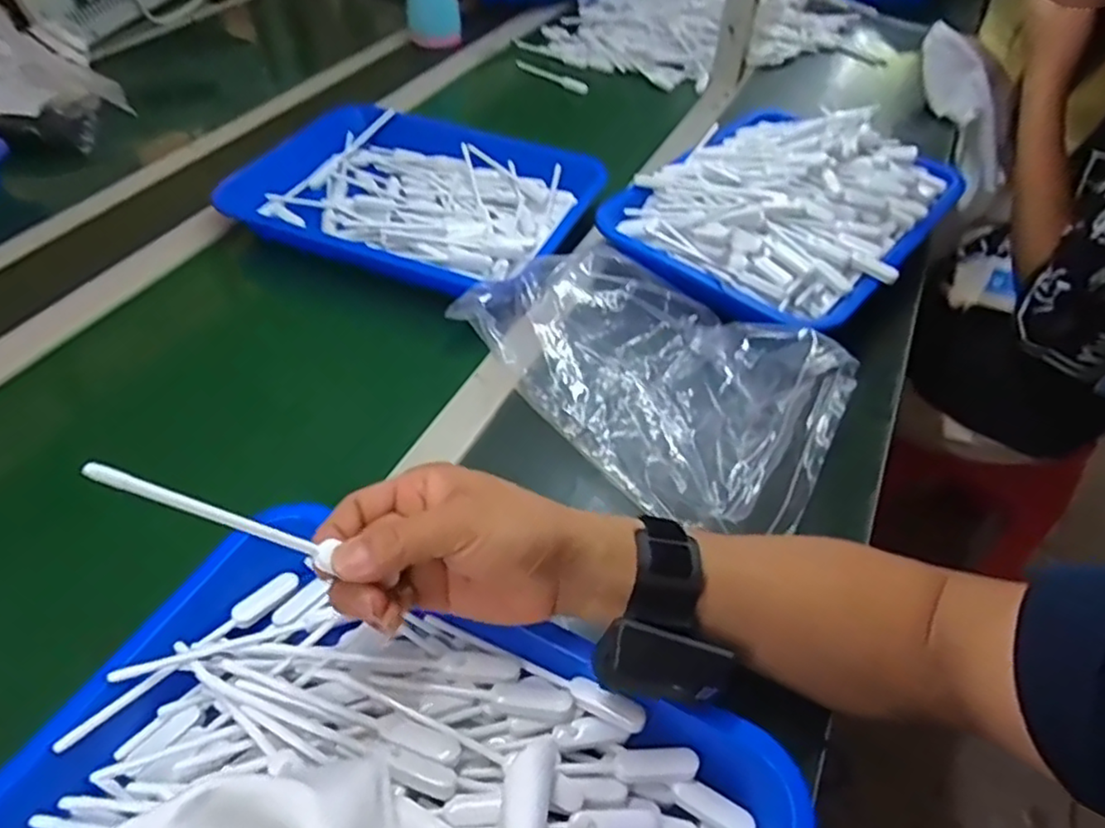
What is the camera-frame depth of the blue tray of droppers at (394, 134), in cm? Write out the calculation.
Opposite edges: (247, 164), (566, 238)
True size parallel to the image plane ≈ 35.6 cm
Apparent size = sqrt((566 - 247)^2 + (238 - 164)^2) = 327 px
Focal length ≈ 660 px
Distance from the camera = focal length * true size / apparent size = 660 * 35.6 / 327 = 71.9 cm
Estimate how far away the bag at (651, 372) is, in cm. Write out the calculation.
Opposite edges: (449, 306), (825, 458)
True size parallel to the image plane ≈ 34.3 cm
Apparent size = sqrt((825 - 449)^2 + (458 - 306)^2) = 406 px
Distance from the camera = focal length * true size / apparent size = 660 * 34.3 / 406 = 55.8 cm
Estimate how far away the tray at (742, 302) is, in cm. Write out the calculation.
Opposite edges: (595, 225), (964, 183)
True size parallel to the image plane ≈ 39.0 cm
Apparent size = sqrt((964 - 595)^2 + (225 - 183)^2) = 371 px
Distance from the camera = focal length * true size / apparent size = 660 * 39.0 / 371 = 69.4 cm
